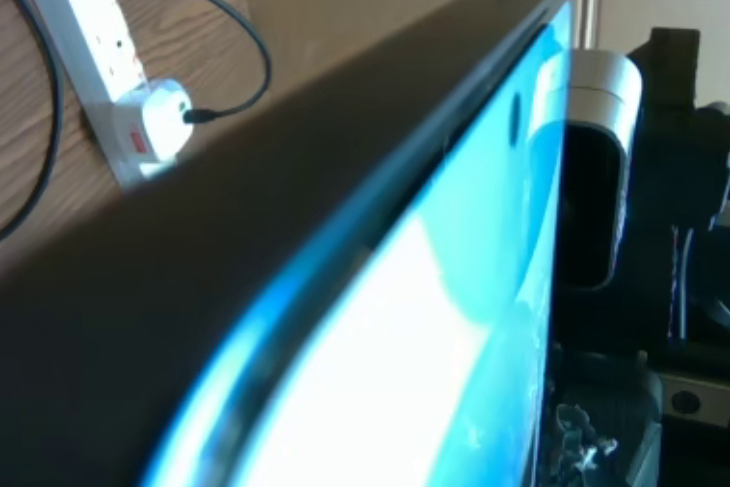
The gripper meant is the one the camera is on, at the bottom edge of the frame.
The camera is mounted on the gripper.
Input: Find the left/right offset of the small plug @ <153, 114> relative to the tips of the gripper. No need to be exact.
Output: 9 in left.
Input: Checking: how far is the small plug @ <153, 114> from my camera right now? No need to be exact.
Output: 18 in.
